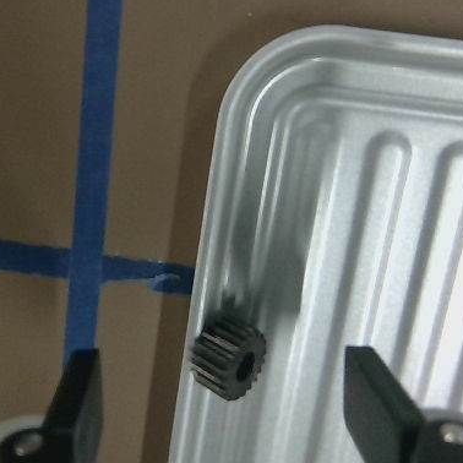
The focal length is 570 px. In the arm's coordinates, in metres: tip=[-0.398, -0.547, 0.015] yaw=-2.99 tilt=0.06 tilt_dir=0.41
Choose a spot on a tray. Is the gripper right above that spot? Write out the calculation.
Tray: pixel (387, 211)
Where the gripper would land: (220, 374)
Gap right in the picture ≈ 0.050 m
Gap up in the picture ≈ 0.043 m
Picture right, in the arm's axes = (cos(yaw), sin(yaw)) = (cos(-2.99), sin(-2.99)) = (-0.989, -0.151)
Picture up, in the arm's axes = (-sin(yaw), cos(yaw)) = (0.151, -0.989)
Move = gap right × picture right + gap up × picture up = 0.050 × (-0.989, -0.151) + 0.043 × (0.151, -0.989) = (-0.043, -0.050) m
New position = tip + move = (-0.398, -0.547) + (-0.043, -0.050) = (-0.441, -0.597) m
Length of the move = √((-0.043)² + (-0.050)²) = 0.066 m
Lined up (within 0.02 m)? 0.066 ≥ 0.02, so no
